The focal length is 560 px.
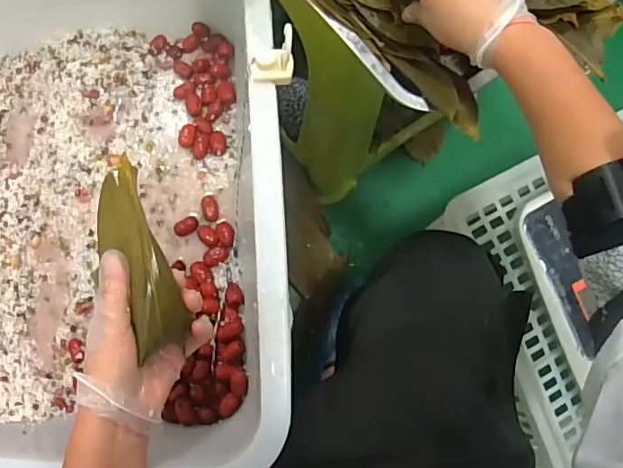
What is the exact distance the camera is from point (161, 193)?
59.1cm

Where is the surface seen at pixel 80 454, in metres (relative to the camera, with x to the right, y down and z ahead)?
(-0.159, 0.155, 0.341)

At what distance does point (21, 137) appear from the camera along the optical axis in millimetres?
606

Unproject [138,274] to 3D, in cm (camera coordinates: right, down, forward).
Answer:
(-12.0, 2.8, 37.0)

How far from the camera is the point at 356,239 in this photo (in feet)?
3.047

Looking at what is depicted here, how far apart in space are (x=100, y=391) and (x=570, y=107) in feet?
1.186

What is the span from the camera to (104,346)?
0.349 meters

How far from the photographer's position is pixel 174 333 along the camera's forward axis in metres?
0.388

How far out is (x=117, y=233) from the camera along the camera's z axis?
14.68 inches

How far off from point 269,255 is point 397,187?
1.895 feet

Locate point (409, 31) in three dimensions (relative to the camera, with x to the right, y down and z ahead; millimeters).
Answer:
(90, -179, 464)

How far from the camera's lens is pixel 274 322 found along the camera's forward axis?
412 millimetres

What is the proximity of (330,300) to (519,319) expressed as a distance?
0.405 m

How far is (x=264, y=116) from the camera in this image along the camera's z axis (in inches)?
17.42

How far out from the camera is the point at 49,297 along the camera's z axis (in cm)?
56.1
